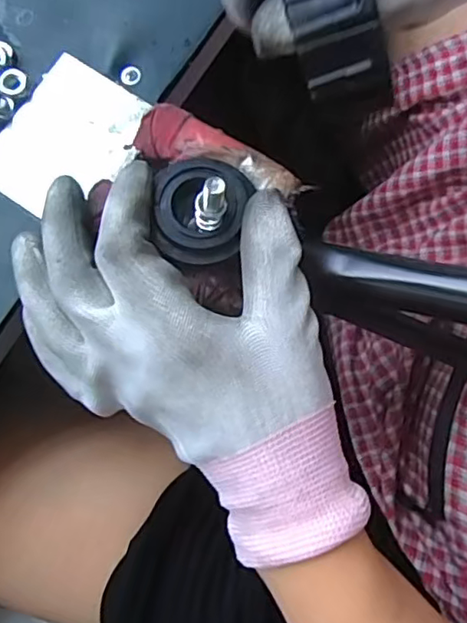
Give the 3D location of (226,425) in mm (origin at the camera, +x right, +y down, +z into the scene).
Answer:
(-3, 40, 214)

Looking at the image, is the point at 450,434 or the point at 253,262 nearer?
the point at 253,262

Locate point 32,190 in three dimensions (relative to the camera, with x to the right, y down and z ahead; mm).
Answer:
(-93, -56, 266)

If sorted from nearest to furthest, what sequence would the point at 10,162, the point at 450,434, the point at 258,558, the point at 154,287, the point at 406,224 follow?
the point at 154,287 < the point at 258,558 < the point at 10,162 < the point at 450,434 < the point at 406,224

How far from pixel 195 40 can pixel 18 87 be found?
8.9cm

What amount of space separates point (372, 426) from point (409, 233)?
14.9 centimetres

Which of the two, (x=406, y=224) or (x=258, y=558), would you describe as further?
(x=406, y=224)

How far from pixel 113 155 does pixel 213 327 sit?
0.109 m

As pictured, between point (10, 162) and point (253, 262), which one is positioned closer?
point (253, 262)

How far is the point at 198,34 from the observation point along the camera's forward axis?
0.283 meters

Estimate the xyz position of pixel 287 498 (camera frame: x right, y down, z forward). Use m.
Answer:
(0.019, 0.067, 0.221)

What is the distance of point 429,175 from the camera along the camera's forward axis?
16.06 inches

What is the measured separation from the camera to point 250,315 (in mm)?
223

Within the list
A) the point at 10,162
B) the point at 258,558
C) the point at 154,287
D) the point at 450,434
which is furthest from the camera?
the point at 450,434

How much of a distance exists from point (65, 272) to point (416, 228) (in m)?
0.300

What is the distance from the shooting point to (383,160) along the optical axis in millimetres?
484

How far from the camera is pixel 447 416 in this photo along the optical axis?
33.2 cm

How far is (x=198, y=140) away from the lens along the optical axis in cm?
24.7

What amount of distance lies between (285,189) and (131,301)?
0.273 feet

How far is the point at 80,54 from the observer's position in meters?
0.279

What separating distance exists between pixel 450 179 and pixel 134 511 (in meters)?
0.294

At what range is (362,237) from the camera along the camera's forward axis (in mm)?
455

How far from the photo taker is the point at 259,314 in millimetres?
222
